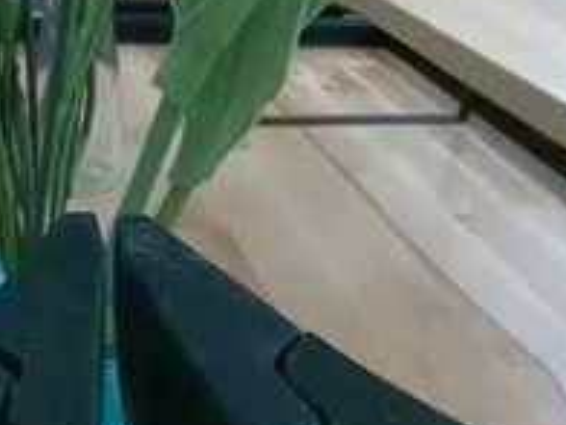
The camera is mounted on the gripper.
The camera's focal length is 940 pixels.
> Camera-wise, point [284, 99] or point [310, 339], which is closer?
point [310, 339]
> Report the depth difference of point [140, 4] with respect to point [538, 365]. Use centimeters. Roughly is fine. Just the number.
34
> What depth does the camera see point [451, 331] at? Use centimeters. Roughly is fine. Just the number.
46
> Work out how far point [402, 380] is from the camera's viewpoint. Use centimeters. Roughly is fine. Just the number.
42
